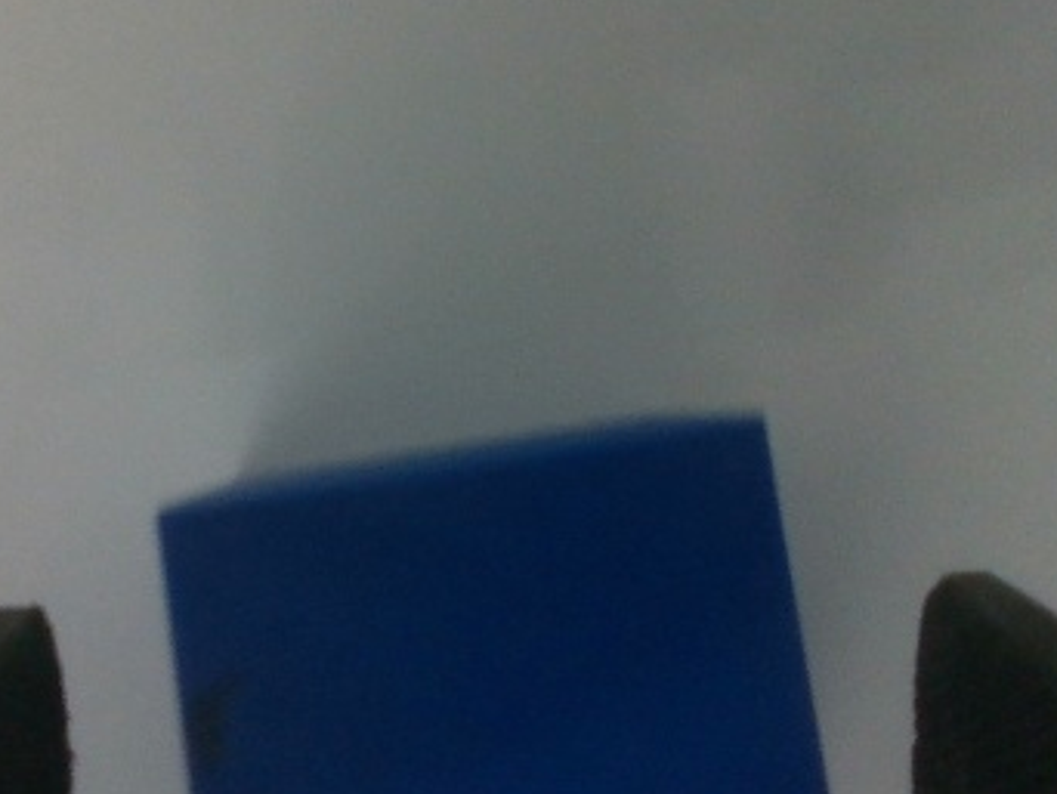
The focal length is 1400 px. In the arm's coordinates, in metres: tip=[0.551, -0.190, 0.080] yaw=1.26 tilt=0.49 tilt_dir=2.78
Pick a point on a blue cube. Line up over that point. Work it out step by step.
Blue cube: at (505, 656)
Going straight down, the gripper lands at: (515, 678)
Error right in the image ≈ -0.001 m
Error up in the image ≈ 0.002 m
Image right, in the arm's axes = (cos(yaw), sin(yaw)) = (cos(1.26), sin(1.26)) = (0.306, 0.952)
Image up, in the arm's axes = (-sin(yaw), cos(yaw)) = (-0.952, 0.306)
Move = error right × image right + error up × image up = -0.001 × (0.306, 0.952) + 0.002 × (-0.952, 0.306) = (-0.002, 0.000) m
Goal = tip + move = (0.551, -0.190) + (-0.002, 0.000) = (0.549, -0.190) m
Distance to move = √((-0.002)² + 0.000²) = 0.002 m
Lined up already (within 0.02 m)? 0.002 < 0.02, so yes
